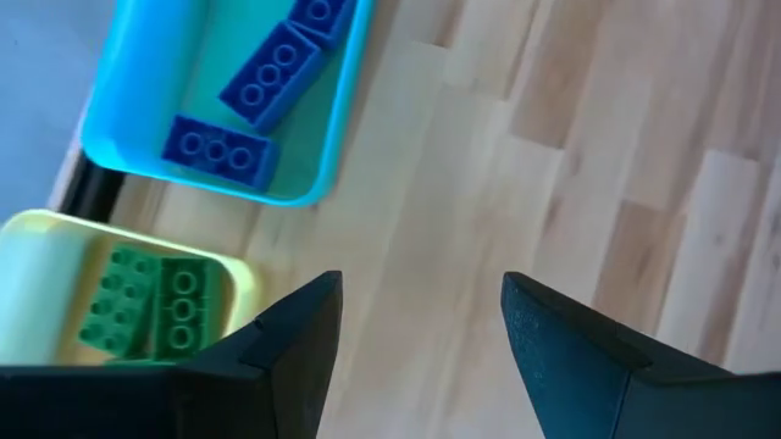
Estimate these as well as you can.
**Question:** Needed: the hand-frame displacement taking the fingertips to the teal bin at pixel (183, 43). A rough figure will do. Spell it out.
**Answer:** fifteen centimetres to the left, then eight centimetres up, then eighteen centimetres forward

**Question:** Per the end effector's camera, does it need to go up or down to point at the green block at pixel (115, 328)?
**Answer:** down

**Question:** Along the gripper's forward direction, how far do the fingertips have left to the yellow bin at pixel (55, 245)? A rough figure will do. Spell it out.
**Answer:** eleven centimetres

